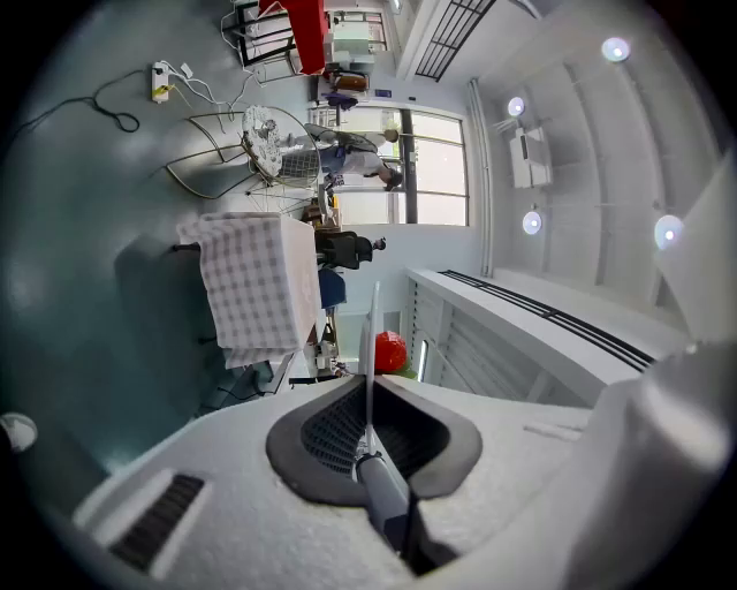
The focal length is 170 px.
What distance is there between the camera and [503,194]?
12.658ft

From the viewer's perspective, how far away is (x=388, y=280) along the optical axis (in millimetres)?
4724

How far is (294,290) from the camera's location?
0.747m

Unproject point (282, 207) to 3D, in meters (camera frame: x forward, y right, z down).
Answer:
(2.146, -1.205, -1.167)

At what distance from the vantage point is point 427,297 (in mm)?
3932

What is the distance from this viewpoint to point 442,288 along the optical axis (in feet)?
8.891

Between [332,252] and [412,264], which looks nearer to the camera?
[332,252]

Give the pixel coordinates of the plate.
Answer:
[370,335]

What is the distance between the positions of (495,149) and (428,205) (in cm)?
273.9

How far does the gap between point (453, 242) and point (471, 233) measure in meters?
0.713

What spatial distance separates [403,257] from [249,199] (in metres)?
3.865

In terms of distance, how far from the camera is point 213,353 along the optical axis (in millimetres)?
789

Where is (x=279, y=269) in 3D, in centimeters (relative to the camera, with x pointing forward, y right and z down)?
(66.0, -36.6, -9.1)

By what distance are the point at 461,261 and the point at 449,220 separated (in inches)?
49.89

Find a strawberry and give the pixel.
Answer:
[392, 353]

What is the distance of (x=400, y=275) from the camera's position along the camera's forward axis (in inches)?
185.73

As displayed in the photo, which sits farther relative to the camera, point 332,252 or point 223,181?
point 332,252

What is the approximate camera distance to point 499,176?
3714mm

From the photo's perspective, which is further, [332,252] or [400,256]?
[400,256]
